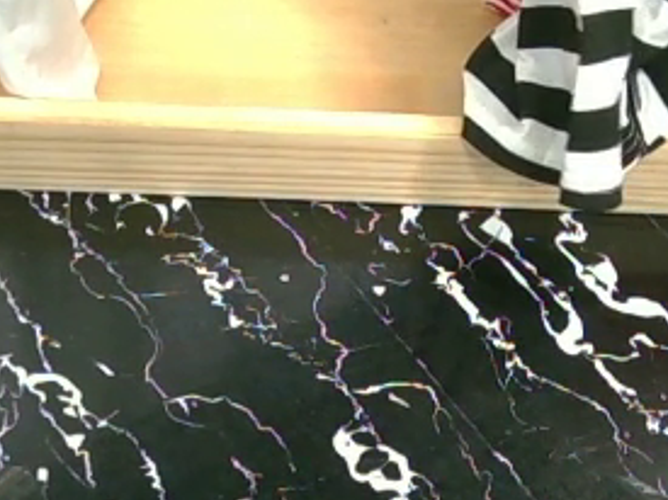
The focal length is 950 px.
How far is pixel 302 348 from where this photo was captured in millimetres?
463

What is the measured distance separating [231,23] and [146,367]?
0.24 metres

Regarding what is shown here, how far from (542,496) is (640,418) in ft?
0.23

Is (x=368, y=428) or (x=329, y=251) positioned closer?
(x=368, y=428)

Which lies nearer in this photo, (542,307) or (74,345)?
(74,345)

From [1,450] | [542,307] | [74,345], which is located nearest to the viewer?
[1,450]

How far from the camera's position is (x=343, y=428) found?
17.21 inches

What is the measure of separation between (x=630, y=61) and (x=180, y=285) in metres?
0.23

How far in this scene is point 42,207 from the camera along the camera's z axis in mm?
502

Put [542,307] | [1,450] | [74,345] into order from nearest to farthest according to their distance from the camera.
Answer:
[1,450] → [74,345] → [542,307]

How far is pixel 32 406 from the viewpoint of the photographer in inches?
16.92

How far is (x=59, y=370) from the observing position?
0.44 metres

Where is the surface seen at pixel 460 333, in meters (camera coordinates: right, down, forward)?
(0.063, 0.043, 0.476)

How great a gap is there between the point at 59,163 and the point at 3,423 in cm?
14.1

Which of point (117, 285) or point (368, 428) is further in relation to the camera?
point (117, 285)

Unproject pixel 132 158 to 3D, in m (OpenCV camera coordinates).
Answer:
(-0.103, -0.045, 0.491)

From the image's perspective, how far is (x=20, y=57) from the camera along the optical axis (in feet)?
1.52

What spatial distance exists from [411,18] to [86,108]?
0.23 metres

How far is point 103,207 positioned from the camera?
0.51 metres

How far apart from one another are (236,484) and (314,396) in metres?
0.06

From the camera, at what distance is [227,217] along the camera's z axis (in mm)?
508

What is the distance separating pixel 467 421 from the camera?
1.463ft

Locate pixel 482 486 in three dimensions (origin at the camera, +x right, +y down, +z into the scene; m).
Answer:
(0.068, 0.109, 0.426)
